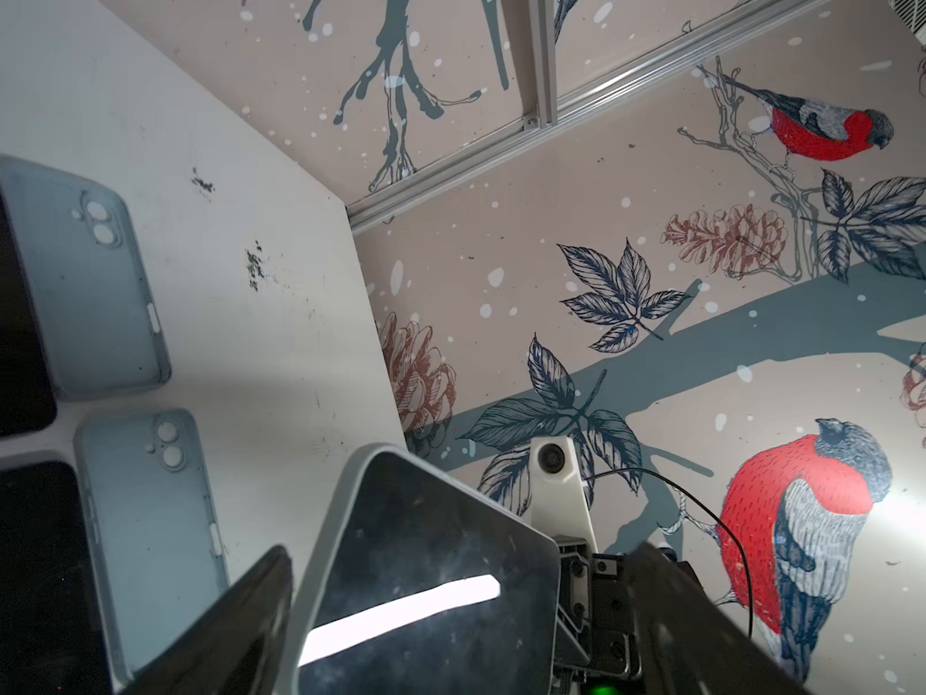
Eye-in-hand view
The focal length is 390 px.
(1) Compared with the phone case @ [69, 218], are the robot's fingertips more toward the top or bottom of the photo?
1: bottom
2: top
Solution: 1
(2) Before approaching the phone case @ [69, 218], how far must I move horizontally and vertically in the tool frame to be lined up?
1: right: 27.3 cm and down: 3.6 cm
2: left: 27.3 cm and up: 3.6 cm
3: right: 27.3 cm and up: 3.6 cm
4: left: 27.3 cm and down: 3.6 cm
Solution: 2
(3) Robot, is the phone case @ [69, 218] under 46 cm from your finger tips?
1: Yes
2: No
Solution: 1
